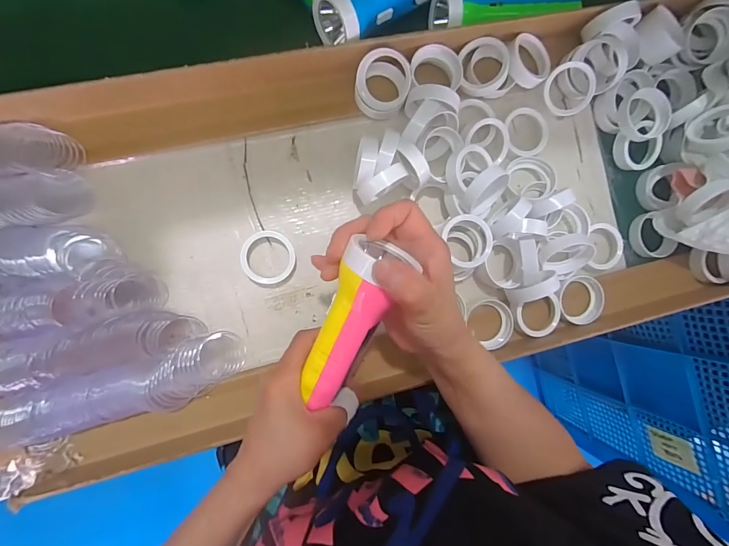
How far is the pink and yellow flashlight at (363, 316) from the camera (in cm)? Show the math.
Opposite edges: (406, 252), (303, 401)
True span ~ 12.9 cm
Span in the image = sqrt((406 - 303)**2 + (401 - 252)**2) = 181 px
Focal length ~ 360 px
Distance = focal length * true span / span in the image = 360 * 12.9 / 181 = 25.7 cm
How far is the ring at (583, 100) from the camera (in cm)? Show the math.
Opposite edges: (569, 61), (569, 116)
True span ~ 6.1 cm
Span in the image = 116 - 61 = 55 px
Distance = focal length * true span / span in the image = 360 * 6.1 / 55 = 39.9 cm
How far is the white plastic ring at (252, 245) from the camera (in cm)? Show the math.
Opposite edges: (239, 258), (296, 258)
True span ~ 5.8 cm
Span in the image = 296 - 239 = 57 px
Distance = focal length * true span / span in the image = 360 * 5.8 / 57 = 36.6 cm
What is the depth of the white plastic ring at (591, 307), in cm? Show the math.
Opposite edges: (582, 275), (582, 325)
True span ~ 5.7 cm
Span in the image = 325 - 275 = 50 px
Distance = focal length * true span / span in the image = 360 * 5.7 / 50 = 41.0 cm
